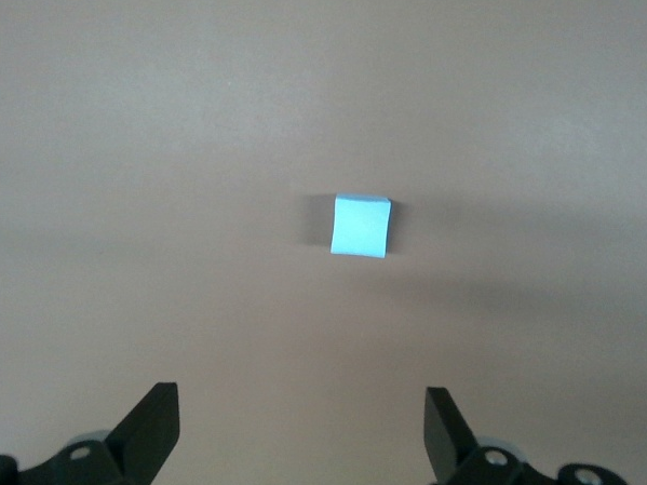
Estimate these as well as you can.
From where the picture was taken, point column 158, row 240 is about 52.9 centimeters away.
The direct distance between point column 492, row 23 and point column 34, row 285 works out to 64.6 centimeters.
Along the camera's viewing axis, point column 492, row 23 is 45.7 centimeters out.
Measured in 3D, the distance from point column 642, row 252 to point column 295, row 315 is 43.1 centimeters.
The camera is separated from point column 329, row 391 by 55.5 centimeters.
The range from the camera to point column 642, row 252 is 49.6 centimeters.
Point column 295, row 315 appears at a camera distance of 53.8 centimeters.
